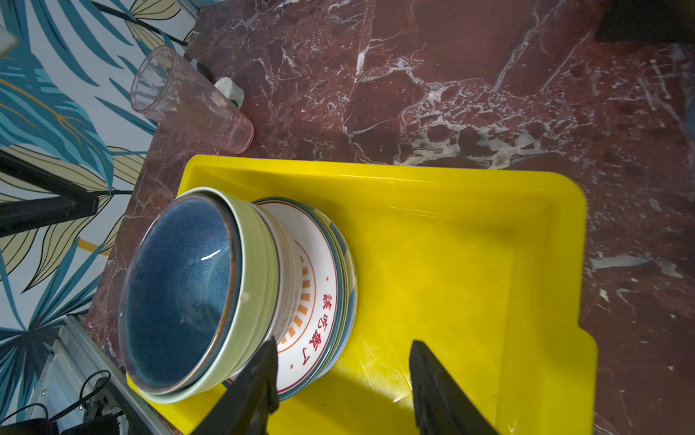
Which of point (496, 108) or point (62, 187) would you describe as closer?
point (62, 187)

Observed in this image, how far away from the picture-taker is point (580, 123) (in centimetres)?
22.2

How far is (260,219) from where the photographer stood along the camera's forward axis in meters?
0.212

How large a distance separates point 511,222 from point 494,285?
5.5cm

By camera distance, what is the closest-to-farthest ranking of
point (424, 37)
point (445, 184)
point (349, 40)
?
point (445, 184)
point (424, 37)
point (349, 40)

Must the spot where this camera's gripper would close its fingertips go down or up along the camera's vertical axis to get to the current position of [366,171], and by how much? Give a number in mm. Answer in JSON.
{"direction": "up", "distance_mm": 80}

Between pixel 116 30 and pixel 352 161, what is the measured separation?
1.972 feet

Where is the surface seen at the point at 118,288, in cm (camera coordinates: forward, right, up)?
(47.7, -43.5, -13.9)

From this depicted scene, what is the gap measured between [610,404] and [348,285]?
0.212m

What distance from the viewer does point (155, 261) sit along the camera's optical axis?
0.238m

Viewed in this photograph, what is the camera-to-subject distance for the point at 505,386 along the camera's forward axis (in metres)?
0.197

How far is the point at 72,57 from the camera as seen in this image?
468mm

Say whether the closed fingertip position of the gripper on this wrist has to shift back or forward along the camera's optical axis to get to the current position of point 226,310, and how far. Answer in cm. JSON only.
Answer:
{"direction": "forward", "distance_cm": 6.7}

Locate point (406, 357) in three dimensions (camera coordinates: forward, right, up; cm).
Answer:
(23.8, 6.3, -13.2)

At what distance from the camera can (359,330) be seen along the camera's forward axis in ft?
0.860

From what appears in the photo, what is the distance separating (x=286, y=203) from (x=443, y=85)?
0.734 feet

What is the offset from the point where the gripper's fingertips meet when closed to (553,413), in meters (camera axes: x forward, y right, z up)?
(0.028, 0.108, -0.044)

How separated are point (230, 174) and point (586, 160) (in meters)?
0.351

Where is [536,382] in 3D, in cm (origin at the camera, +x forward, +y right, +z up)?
(13.4, 10.7, -8.7)

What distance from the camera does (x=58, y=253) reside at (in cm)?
50.6

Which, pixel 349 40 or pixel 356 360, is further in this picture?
pixel 349 40

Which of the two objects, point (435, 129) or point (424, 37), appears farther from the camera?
point (424, 37)

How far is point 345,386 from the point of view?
25.6cm

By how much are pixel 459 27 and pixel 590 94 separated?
0.152 metres

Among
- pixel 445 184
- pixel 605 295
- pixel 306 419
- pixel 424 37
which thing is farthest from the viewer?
pixel 424 37

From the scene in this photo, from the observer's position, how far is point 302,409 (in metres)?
0.260

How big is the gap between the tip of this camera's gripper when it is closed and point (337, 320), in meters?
0.143
